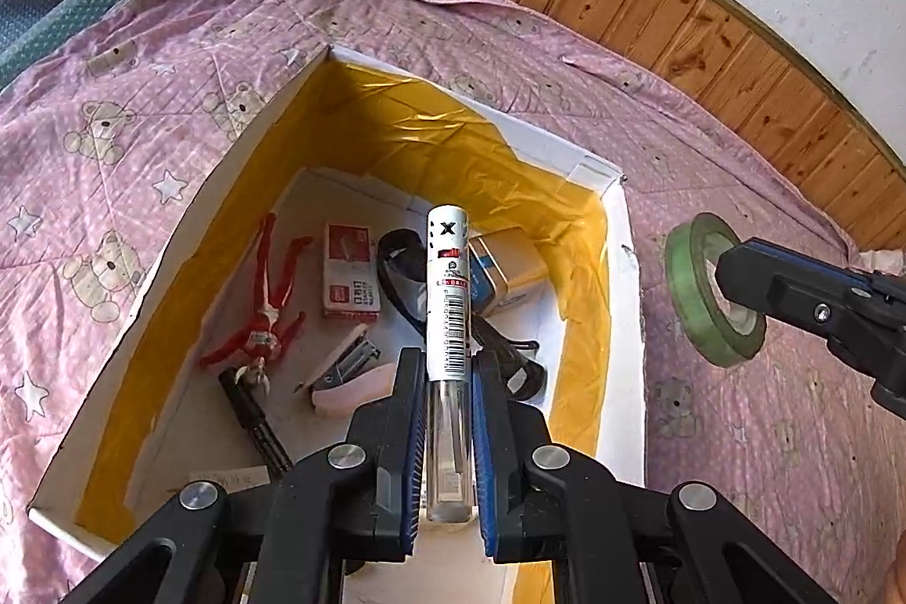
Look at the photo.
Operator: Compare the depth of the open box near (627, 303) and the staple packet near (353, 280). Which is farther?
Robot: staple packet
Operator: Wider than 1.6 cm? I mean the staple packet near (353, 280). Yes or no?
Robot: yes
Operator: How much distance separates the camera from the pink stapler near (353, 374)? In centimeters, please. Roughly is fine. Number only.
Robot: 28
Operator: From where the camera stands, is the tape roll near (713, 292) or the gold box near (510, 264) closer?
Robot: tape roll
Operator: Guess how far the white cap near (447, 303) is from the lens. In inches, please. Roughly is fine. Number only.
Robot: 5
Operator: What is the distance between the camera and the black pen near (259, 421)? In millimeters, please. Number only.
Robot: 244
